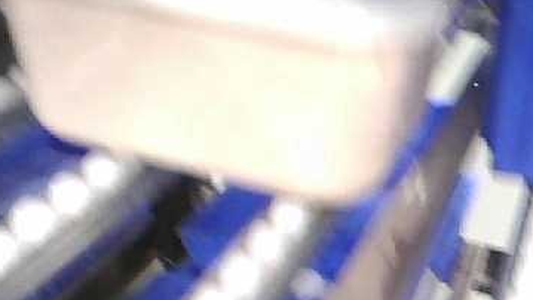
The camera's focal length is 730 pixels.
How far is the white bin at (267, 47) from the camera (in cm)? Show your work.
Real span ≈ 28.2 cm
Edges: (0, 0), (427, 76)
Apparent span = √((427 − 0)² + (76 − 0)²) = 434 px
Depth = focal length × real span / apparent span = 730 × 28.2 / 434 = 47.4 cm
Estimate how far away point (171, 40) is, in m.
0.463
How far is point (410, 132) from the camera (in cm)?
51.2
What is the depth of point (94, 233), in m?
0.512
